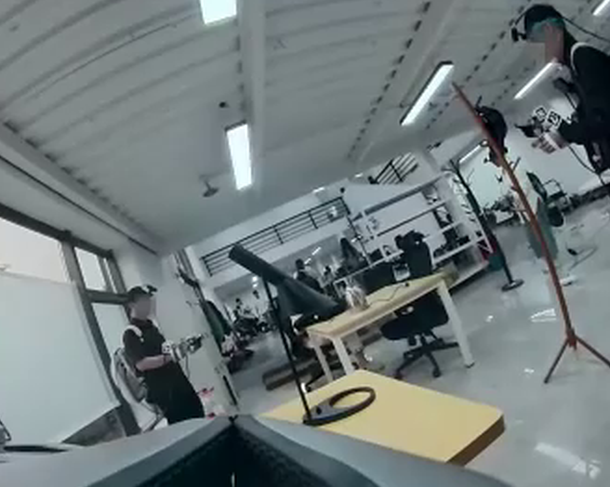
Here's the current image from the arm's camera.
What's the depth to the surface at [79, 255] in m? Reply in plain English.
It's 2.46m away.
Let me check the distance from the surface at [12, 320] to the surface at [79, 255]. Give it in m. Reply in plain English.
Approximately 1.50m.
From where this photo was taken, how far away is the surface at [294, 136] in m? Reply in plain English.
It's roughly 3.69m from the lens.
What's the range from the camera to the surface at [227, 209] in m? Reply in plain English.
It's about 4.60m away.
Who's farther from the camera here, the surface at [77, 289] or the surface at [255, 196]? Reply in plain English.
I'd go with the surface at [255, 196].
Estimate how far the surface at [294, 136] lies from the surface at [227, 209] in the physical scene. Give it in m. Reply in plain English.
Just about 1.70m.
